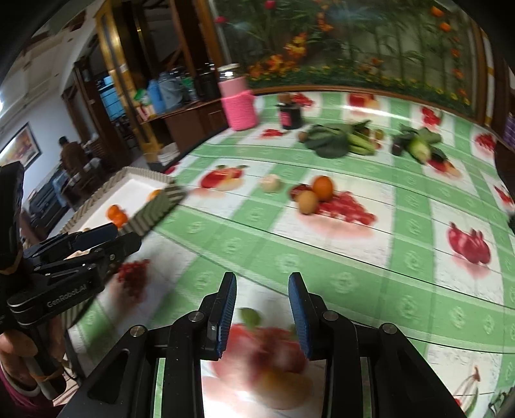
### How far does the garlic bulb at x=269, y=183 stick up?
17 millimetres

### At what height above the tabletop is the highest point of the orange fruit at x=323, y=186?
28 millimetres

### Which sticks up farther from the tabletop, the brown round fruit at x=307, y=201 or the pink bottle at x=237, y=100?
the pink bottle

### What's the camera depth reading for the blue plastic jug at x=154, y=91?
1217 millimetres

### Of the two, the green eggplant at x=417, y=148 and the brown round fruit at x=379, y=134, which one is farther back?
the brown round fruit

